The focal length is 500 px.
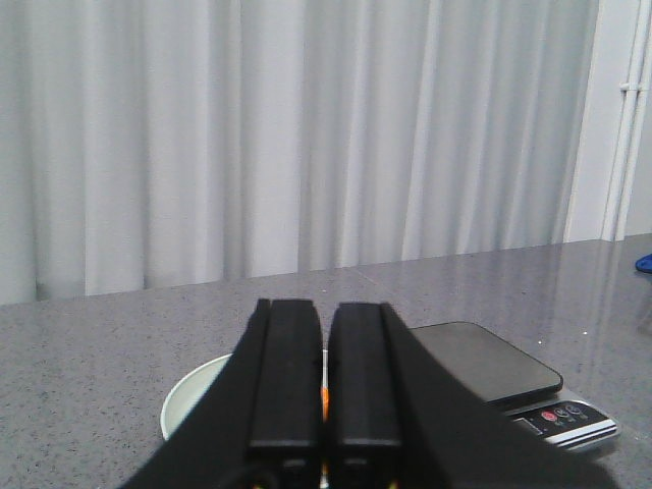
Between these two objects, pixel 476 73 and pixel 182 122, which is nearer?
pixel 182 122

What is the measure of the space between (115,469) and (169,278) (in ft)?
1.359

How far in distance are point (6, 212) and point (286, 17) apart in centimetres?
46.7

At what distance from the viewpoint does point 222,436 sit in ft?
0.225

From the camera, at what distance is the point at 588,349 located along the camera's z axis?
606 mm

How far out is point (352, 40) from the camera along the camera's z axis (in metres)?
0.794

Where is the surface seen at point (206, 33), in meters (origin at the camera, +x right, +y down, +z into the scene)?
(-0.168, -0.263, 0.701)

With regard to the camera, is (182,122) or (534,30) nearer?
(182,122)

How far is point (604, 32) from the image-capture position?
42.09 inches

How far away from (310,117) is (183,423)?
76.7 centimetres

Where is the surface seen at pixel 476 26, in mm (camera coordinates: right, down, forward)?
(268, -350, 903)

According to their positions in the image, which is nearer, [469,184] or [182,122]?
[182,122]

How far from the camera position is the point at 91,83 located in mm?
655

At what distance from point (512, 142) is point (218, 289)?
0.652 meters

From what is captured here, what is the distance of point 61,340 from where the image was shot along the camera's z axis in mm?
569

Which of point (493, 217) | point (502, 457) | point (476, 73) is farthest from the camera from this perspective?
point (493, 217)

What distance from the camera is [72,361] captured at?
52.5 centimetres

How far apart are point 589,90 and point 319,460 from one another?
47.74 inches

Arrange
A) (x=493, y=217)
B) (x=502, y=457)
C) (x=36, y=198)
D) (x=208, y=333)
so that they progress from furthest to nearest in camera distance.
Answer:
(x=493, y=217) > (x=36, y=198) > (x=208, y=333) > (x=502, y=457)

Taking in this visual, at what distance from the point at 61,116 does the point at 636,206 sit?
1212mm

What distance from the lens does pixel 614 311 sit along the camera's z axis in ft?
2.396

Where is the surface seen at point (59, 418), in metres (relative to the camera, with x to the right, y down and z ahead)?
(-0.228, 0.168, 0.430)

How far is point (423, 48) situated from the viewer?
0.852m
